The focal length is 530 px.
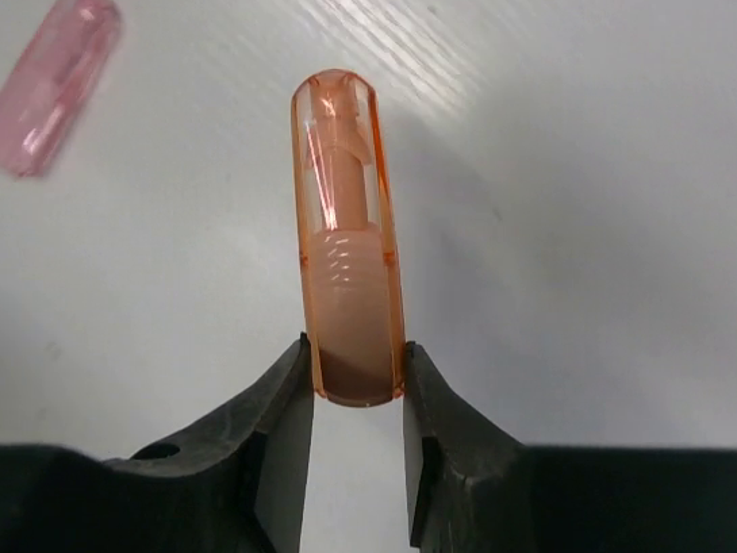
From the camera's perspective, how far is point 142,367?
0.243 meters

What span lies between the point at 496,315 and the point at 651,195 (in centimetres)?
7.0

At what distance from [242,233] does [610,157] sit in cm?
14.1

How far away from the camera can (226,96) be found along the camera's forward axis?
200 mm

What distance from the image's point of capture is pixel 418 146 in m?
0.193

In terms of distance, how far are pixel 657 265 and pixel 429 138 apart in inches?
3.76

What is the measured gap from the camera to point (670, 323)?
0.644 feet

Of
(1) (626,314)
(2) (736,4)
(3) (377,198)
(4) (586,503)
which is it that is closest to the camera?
(4) (586,503)

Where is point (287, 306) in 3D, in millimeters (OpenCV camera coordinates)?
(-34, 12, 221)

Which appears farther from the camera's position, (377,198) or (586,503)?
(377,198)

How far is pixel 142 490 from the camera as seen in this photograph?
0.145 feet

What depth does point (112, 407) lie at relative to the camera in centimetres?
25.3

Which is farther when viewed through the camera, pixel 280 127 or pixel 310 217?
pixel 280 127

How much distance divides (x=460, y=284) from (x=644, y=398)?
0.284ft

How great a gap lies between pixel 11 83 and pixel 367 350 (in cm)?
19.3

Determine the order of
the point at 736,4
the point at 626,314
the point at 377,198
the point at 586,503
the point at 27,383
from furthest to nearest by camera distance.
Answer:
the point at 27,383
the point at 626,314
the point at 736,4
the point at 377,198
the point at 586,503

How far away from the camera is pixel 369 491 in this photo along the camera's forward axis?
0.242 m

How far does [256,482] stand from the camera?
2.91 inches

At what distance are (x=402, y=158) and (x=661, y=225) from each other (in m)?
0.096

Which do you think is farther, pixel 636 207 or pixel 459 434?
pixel 636 207

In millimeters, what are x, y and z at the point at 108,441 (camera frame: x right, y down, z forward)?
(-127, 81, 259)

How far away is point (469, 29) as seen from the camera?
17.9 centimetres

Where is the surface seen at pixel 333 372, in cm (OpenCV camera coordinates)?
(-0.8, 2.2, 12.2)
